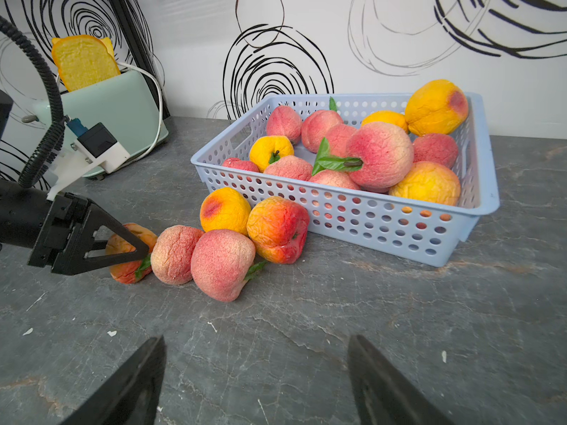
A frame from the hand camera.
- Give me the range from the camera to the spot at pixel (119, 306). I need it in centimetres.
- 26.8 centimetres.
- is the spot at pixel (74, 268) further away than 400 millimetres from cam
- No.
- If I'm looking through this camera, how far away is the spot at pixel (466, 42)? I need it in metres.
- 0.426 metres.
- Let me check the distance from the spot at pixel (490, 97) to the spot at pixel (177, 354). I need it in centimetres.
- 59.8 centimetres.
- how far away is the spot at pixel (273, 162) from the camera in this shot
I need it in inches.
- 15.0 inches.
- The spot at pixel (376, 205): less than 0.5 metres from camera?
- Yes.
